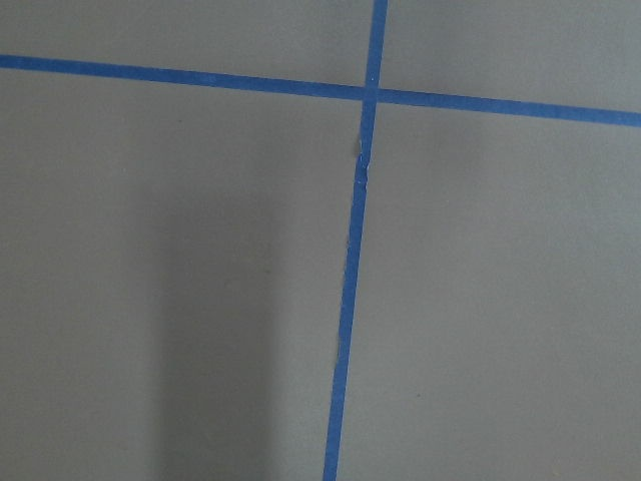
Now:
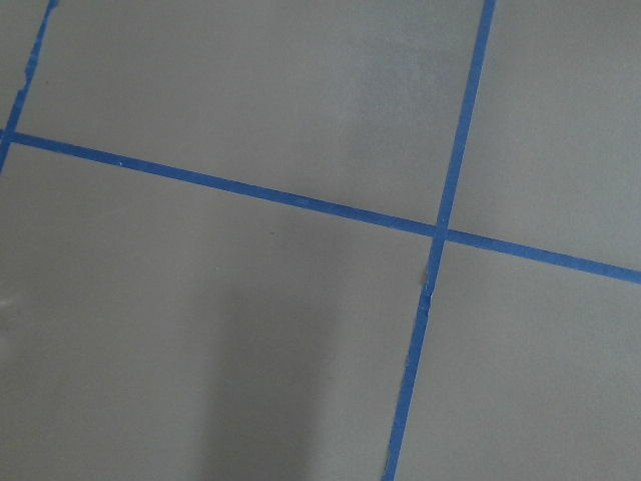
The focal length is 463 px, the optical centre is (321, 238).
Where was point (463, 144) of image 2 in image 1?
out of view
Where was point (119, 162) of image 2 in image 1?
out of view
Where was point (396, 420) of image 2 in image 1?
[343, 305]
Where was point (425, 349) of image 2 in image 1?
[366, 226]
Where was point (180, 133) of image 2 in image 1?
[53, 17]
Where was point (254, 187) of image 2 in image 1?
[151, 70]
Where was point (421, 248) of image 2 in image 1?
[351, 114]
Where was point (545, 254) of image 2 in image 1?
[489, 102]
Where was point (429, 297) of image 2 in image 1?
[365, 169]
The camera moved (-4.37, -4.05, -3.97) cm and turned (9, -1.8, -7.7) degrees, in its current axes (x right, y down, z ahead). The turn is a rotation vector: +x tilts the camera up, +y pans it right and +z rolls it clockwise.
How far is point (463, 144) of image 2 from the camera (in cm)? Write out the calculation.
Same point in image 1: out of view, so can't triangulate
Depth by eye ≈ 40.3 cm
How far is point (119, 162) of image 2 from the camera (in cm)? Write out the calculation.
Same point in image 1: out of view, so can't triangulate
Depth by eye ≈ 41.7 cm
